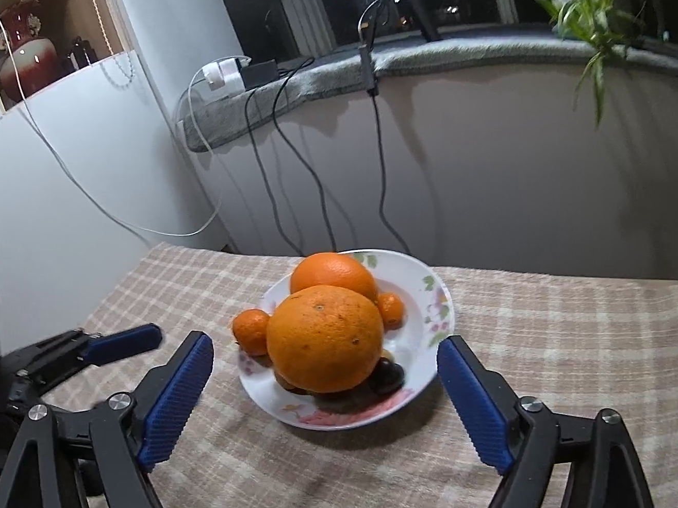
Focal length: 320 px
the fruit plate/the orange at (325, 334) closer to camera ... orange
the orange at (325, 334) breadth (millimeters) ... 69
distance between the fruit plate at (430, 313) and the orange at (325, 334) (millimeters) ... 103
